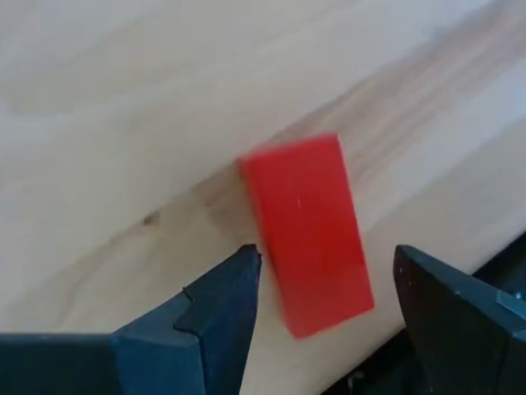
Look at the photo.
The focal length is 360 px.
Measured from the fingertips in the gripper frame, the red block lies 0.004 m to the left, 0.005 m up and 0.002 m forward.
